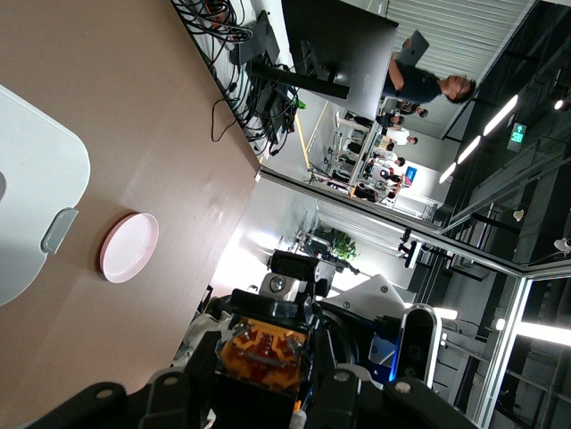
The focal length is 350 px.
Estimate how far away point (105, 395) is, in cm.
10.5
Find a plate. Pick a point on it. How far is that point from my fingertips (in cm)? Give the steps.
Where the fingertips would meet: pixel (267, 349), depth ~ 16.4 cm
Plate: pixel (129, 243), depth ~ 84.1 cm
Forward = object depth - fingertip depth = 84.1 - 16.4 = 67.7 cm
Right of the fingertips ~ -37.8 cm
Down from the fingertips ~ 0.0 cm
Total distance = sqrt(forward**2 + right**2 + down**2) = sqrt(67.7**2 + (-37.8)**2 + 0.0**2) = 77.5 cm
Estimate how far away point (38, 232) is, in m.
0.421
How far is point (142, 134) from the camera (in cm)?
75.6
